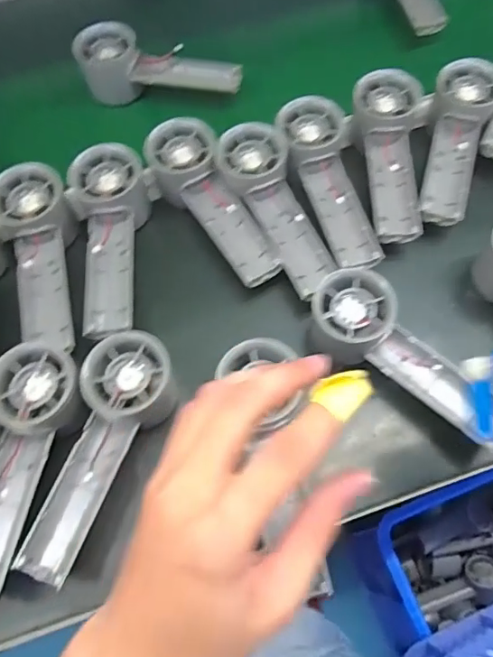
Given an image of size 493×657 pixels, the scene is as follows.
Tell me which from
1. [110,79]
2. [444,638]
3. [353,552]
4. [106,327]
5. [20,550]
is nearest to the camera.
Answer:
[20,550]

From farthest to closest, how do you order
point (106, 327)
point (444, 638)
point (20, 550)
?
point (444, 638), point (106, 327), point (20, 550)

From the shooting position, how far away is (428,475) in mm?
372

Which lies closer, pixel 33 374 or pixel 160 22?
pixel 33 374

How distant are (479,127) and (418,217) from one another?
106 mm

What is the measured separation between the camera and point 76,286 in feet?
1.302

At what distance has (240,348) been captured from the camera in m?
0.350

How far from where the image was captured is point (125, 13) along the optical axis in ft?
3.348

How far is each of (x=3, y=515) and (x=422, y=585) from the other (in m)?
0.744

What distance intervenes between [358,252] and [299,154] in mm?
100

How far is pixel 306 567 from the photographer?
21.0 centimetres

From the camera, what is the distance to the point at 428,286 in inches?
16.97

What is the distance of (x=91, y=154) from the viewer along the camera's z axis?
1.349 feet

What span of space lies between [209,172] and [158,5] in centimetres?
84.3

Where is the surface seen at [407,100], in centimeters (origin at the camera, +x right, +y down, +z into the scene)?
(14.3, -20.2, 43.2)

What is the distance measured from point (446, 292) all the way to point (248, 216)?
180 millimetres

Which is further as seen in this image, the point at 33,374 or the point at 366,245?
the point at 366,245

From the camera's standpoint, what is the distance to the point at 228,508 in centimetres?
18.6

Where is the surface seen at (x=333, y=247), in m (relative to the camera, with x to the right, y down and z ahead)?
(0.070, -0.065, 0.403)

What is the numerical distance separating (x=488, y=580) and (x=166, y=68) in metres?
0.862

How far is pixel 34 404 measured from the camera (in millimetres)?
348

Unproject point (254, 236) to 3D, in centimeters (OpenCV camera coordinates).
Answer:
(0.7, -7.6, 41.5)

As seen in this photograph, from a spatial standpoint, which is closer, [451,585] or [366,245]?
[366,245]
